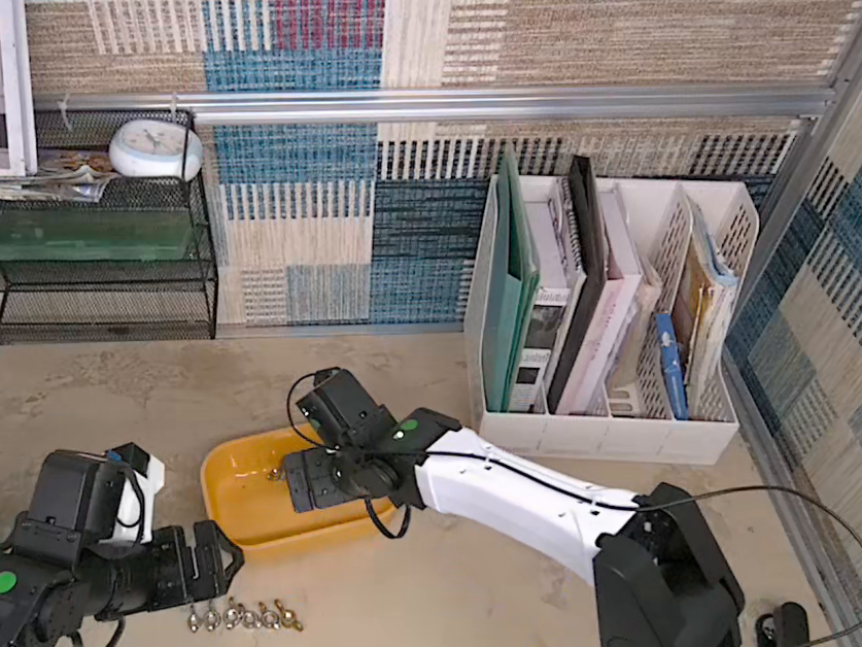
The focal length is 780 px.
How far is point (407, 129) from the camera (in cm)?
101.5
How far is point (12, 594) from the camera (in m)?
0.50
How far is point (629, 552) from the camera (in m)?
0.52
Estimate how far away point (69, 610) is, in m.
0.53
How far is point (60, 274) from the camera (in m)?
1.17
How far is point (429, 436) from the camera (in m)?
0.69
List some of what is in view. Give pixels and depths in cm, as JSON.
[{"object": "white round clock", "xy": [138, 145], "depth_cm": 91.8}, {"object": "white file organizer box", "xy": [617, 310], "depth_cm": 95.8}, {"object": "green folder", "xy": [513, 295], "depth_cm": 85.6}, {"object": "black binder", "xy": [580, 170], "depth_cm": 97.2}, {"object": "black wire shelf rack", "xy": [27, 250], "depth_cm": 95.1}]
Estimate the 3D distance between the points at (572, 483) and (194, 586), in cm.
31.8
